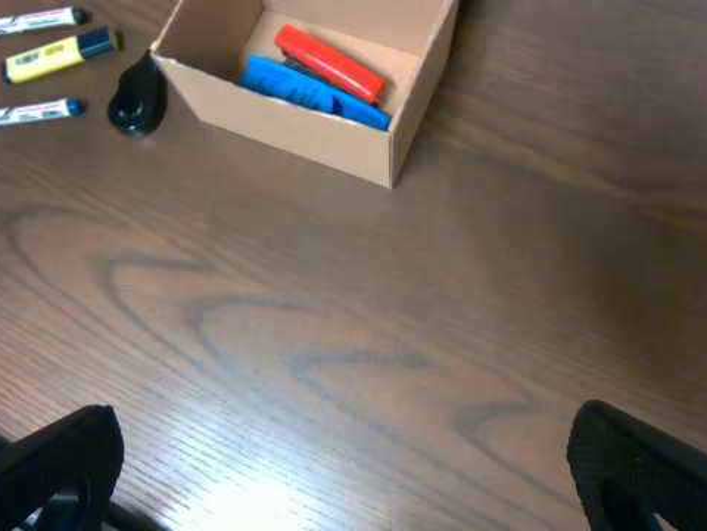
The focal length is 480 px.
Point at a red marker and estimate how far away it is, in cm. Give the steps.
Location: (333, 65)
Edges: (277, 34), (379, 93)
Size in the image = √((379 − 277)² + (93 − 34)²) = 118 px
Real size ≈ 10.2 cm
Depth = focal length × real size ÷ size in the image = 480 × 10.2 ÷ 118 = 41.5 cm
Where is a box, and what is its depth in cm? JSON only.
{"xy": [392, 34], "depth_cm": 42.4}
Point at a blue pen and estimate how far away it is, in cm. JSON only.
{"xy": [68, 108], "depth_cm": 44.3}
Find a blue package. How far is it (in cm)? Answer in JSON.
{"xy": [271, 78], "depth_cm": 41.3}
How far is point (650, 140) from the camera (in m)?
0.399
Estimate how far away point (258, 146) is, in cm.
43.2
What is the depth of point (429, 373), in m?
0.374
